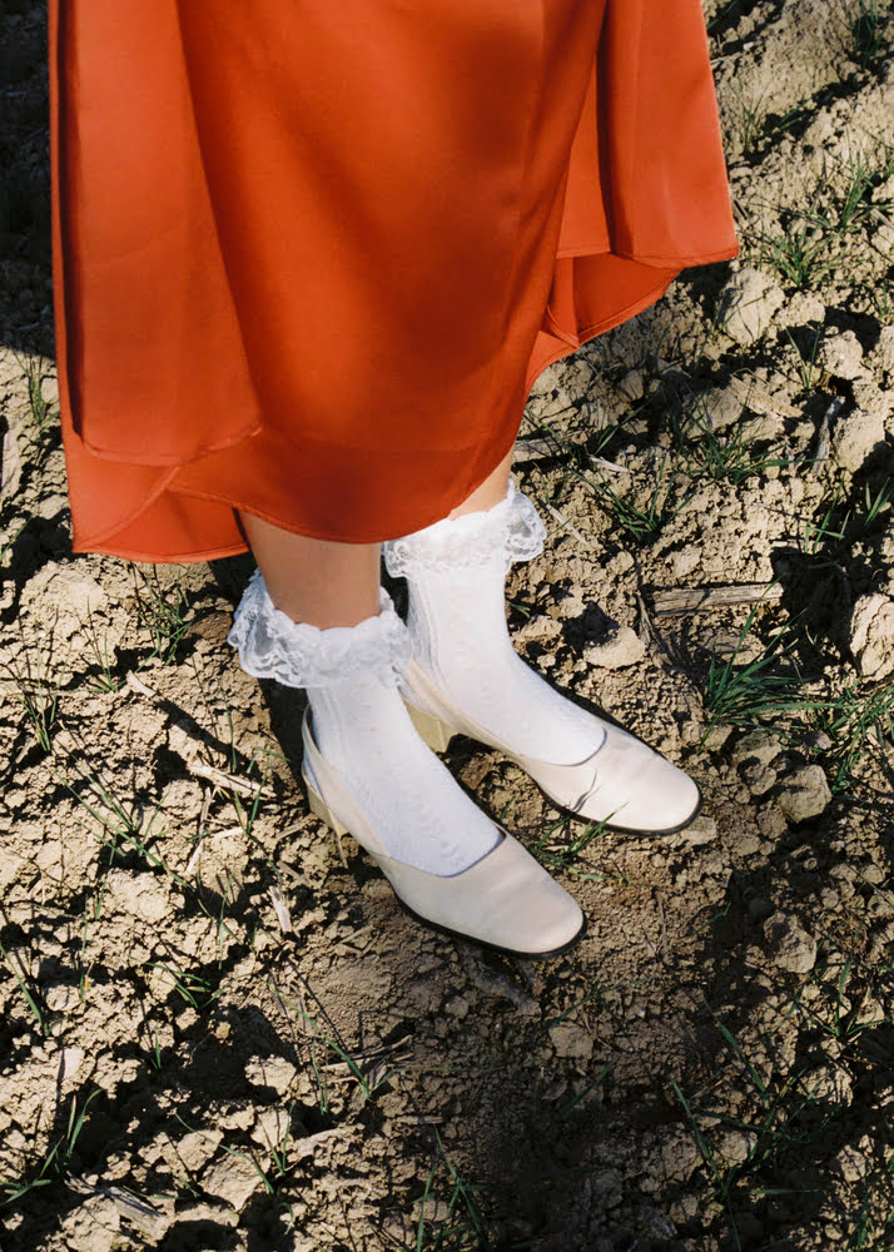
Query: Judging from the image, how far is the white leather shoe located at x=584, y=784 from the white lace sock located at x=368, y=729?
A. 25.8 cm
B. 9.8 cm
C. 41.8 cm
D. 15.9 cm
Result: D. 15.9 cm
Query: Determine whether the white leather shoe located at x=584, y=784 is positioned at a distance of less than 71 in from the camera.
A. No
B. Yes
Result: B. Yes
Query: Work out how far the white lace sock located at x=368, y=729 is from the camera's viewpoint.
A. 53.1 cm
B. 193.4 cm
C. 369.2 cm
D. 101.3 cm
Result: D. 101.3 cm
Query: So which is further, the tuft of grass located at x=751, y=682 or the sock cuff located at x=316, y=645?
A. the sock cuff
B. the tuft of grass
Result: B. the tuft of grass
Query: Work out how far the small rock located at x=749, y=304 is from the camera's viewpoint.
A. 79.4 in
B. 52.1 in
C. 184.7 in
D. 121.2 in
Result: B. 52.1 in
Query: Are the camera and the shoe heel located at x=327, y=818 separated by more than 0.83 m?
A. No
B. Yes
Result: B. Yes
